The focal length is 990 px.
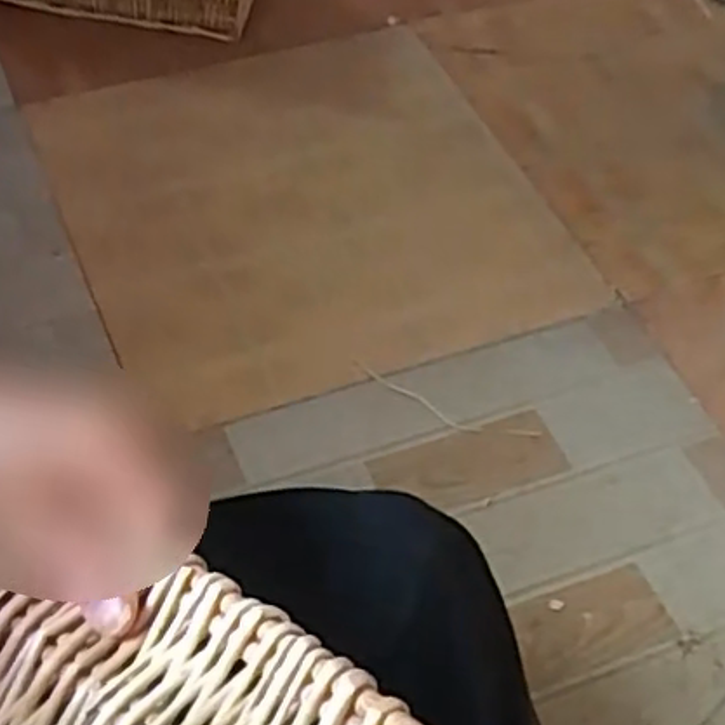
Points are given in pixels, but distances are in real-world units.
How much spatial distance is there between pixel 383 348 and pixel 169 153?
1.403 ft

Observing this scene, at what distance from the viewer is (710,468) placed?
3.791 ft

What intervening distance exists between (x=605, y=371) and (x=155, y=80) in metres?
0.826

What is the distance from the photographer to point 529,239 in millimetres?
1356

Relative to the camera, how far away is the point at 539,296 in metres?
1.295

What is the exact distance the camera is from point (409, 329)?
125.9 cm

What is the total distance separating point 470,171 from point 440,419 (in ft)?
1.595

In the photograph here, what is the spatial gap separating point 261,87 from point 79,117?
0.948 feet

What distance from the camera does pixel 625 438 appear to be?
1.165 m

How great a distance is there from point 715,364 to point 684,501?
0.230 m

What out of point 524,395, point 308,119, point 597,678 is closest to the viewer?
point 597,678

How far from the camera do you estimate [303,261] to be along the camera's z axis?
1307 millimetres

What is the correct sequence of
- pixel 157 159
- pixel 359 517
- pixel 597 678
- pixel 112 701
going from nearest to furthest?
pixel 112 701 < pixel 359 517 < pixel 597 678 < pixel 157 159

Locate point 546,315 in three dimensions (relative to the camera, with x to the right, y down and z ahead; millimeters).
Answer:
(226, -56, 1278)

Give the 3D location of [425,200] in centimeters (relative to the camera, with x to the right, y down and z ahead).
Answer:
(8.3, -22.1, 141.5)

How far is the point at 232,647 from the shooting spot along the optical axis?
0.303m

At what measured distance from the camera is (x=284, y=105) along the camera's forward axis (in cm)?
153.5

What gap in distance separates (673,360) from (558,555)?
35.2cm

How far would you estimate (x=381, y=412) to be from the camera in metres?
1.136

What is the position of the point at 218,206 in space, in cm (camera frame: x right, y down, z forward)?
(-20.0, -21.4, 137.5)

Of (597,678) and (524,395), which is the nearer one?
(597,678)

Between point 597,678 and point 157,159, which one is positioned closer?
point 597,678
